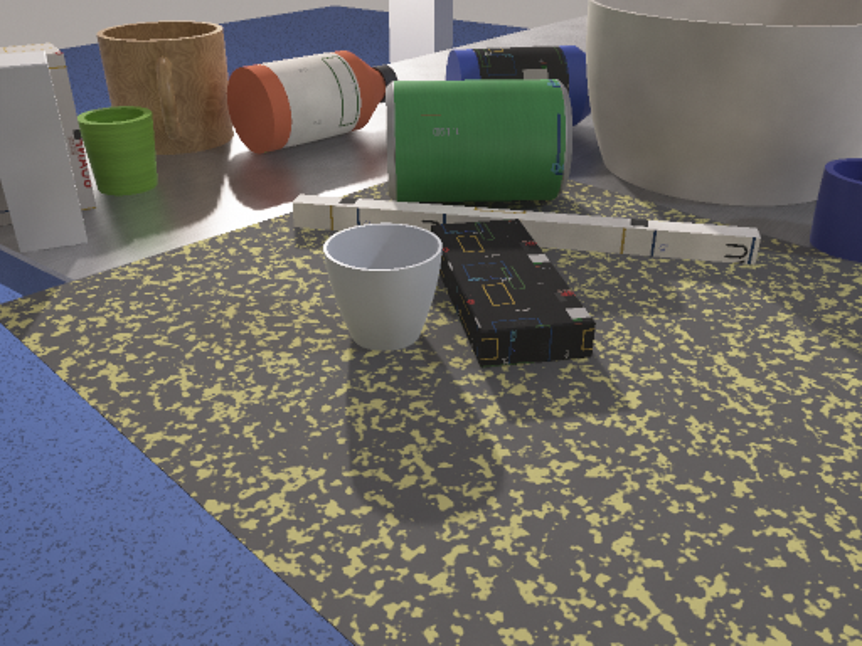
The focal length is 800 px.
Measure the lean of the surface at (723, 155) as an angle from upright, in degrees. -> 15
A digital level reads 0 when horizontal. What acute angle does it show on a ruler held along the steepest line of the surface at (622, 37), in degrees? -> 88
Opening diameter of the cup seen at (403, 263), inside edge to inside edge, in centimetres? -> 5
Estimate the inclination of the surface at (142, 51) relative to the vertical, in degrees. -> 0
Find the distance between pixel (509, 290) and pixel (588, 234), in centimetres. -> 10
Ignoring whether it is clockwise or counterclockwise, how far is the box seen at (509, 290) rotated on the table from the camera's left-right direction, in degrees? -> 80
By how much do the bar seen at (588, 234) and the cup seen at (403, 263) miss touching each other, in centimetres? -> 9
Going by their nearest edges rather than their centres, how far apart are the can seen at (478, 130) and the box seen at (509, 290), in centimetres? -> 5
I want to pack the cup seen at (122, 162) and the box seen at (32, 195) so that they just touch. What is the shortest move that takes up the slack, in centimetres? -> 4
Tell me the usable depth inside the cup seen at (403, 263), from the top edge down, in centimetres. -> 4
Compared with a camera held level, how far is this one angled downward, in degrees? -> 29
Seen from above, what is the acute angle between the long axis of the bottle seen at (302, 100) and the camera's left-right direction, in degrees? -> 44
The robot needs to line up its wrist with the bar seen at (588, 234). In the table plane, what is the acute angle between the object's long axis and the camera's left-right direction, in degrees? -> 12
